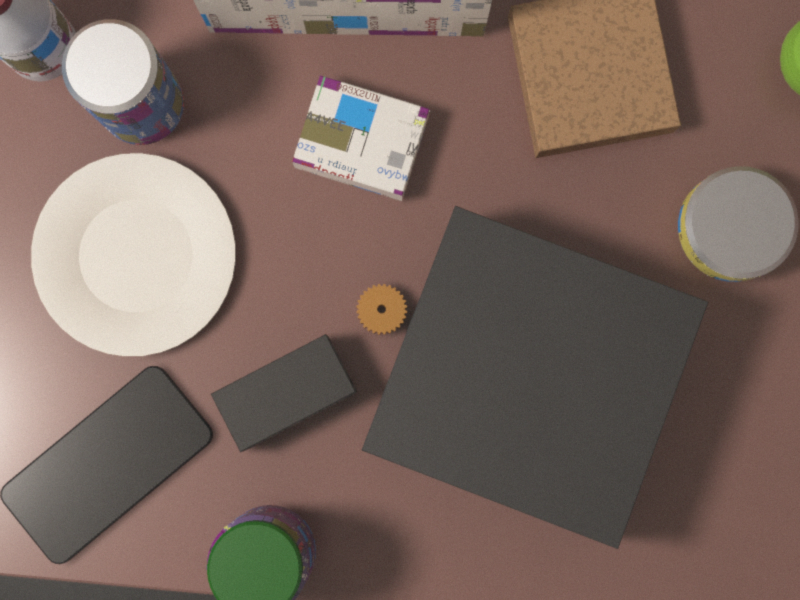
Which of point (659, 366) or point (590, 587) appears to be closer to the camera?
point (659, 366)

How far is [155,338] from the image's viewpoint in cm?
100.5

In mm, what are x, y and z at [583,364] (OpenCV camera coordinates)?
(129, 45, 933)

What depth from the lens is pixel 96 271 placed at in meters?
1.02

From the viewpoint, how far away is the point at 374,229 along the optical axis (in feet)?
3.36

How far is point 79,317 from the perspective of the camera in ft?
3.30

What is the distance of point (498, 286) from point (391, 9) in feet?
0.72

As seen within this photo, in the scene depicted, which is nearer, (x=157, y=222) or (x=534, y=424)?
(x=534, y=424)

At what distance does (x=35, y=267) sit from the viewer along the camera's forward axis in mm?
1008

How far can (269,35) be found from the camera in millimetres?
1036

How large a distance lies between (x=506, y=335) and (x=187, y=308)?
0.25 m

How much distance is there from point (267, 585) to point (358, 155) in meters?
0.33

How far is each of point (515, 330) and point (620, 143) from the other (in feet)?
0.64

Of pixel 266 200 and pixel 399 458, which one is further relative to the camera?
pixel 266 200

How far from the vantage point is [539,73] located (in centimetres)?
100.3

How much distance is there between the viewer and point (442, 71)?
103.4cm

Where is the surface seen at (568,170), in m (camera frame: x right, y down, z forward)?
(0.131, -0.101, 1.028)
